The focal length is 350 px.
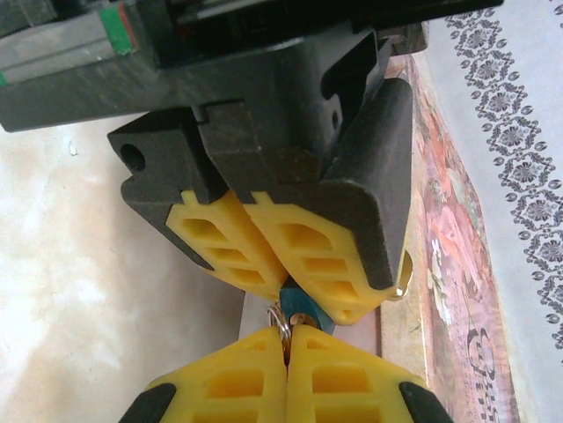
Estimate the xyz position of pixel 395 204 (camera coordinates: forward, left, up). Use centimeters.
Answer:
(6.9, -2.3, 0.2)

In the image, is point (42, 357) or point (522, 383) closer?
point (42, 357)

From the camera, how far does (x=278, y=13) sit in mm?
59

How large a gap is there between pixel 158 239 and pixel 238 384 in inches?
4.98

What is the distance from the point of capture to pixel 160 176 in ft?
0.23

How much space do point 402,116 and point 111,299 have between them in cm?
14.7

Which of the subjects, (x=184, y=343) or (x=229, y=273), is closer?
(x=229, y=273)

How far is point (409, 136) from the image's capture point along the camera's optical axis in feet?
0.28

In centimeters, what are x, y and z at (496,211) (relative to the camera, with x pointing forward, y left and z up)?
(53.5, -33.5, 0.6)

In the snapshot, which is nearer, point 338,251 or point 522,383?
point 338,251

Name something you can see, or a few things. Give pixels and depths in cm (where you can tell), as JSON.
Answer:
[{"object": "silver ring", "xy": [279, 319]}, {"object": "padlock", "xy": [300, 309], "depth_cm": 9.5}, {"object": "key", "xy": [285, 342], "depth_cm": 8.1}]

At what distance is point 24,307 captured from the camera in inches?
5.41

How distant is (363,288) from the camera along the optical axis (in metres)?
0.08

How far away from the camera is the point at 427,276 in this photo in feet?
0.42

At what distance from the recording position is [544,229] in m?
0.49

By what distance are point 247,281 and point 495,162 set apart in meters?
0.57

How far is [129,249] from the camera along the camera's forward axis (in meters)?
0.17

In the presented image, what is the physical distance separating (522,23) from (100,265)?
661 mm
